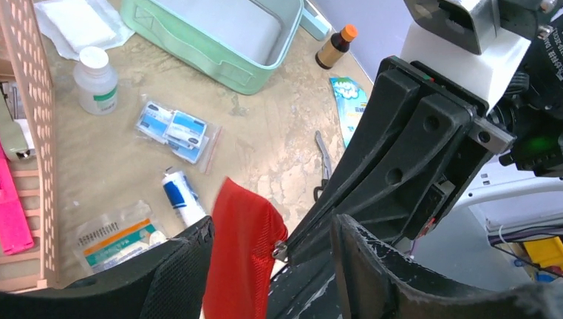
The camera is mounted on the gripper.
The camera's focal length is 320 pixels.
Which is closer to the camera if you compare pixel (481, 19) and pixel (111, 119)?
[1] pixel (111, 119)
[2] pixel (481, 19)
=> 2
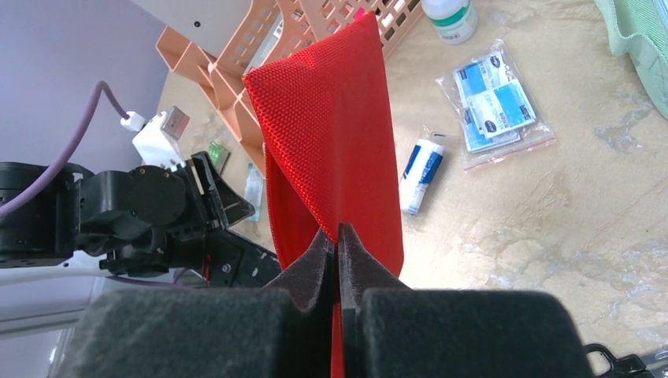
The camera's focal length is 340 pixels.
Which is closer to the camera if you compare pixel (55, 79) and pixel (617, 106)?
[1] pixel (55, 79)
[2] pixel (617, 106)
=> 2
